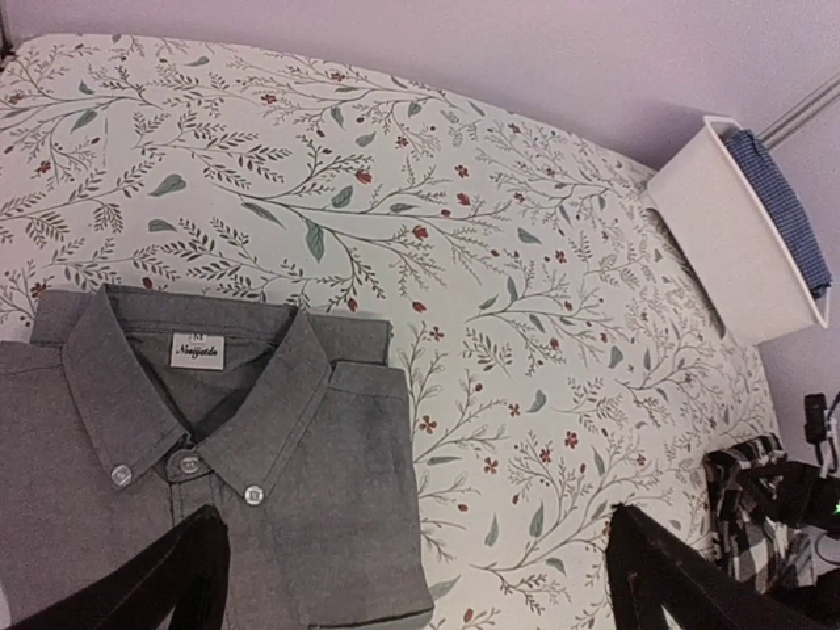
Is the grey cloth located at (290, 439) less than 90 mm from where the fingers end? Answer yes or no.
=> no
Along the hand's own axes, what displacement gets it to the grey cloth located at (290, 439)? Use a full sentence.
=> Move the gripper 77 mm to the left, 95 mm down and 137 mm forward.
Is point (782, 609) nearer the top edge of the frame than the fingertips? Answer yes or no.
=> No.
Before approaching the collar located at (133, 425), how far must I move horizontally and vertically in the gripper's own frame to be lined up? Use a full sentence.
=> It's 156 mm to the left and 59 mm down in the gripper's frame.
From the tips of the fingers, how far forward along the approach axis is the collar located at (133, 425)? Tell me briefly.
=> Approximately 96 mm.
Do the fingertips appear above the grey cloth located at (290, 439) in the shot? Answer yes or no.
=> No.
